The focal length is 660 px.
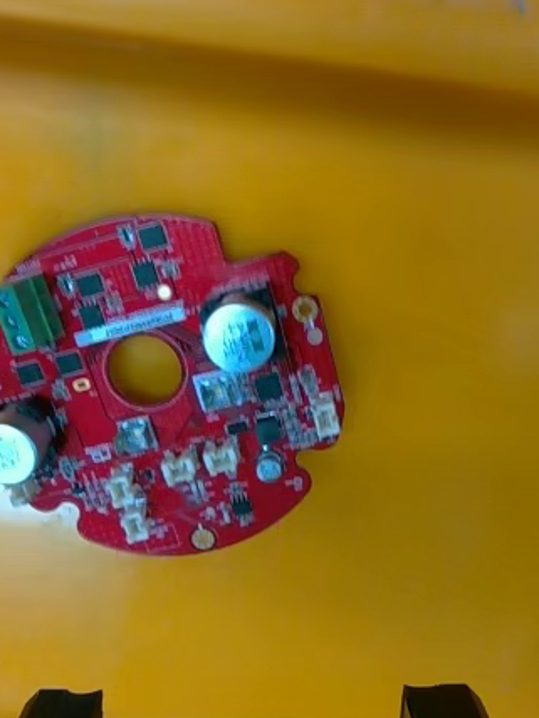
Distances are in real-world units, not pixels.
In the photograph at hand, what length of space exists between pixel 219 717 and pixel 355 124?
8.19 inches

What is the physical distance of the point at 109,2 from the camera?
13.7 cm

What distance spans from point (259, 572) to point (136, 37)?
0.496 feet

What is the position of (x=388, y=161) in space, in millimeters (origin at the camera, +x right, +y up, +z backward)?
(27, 44, -151)

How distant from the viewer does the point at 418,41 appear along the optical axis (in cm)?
14.1

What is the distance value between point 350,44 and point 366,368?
0.076 metres

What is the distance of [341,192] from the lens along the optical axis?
154mm

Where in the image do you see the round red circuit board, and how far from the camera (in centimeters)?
(151, 383), 16.8 centimeters

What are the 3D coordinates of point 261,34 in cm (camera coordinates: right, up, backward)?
(-0.2, 6.7, -14.0)

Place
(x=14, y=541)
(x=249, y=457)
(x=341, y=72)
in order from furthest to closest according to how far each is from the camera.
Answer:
(x=14, y=541), (x=249, y=457), (x=341, y=72)

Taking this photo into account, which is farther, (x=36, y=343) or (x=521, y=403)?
(x=521, y=403)

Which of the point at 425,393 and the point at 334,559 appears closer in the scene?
the point at 425,393

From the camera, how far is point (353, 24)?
0.139 m

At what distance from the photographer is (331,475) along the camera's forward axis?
189 mm

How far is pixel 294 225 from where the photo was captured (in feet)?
0.515

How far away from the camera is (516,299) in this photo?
0.166 meters

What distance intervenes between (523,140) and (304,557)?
0.429ft

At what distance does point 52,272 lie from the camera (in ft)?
0.514
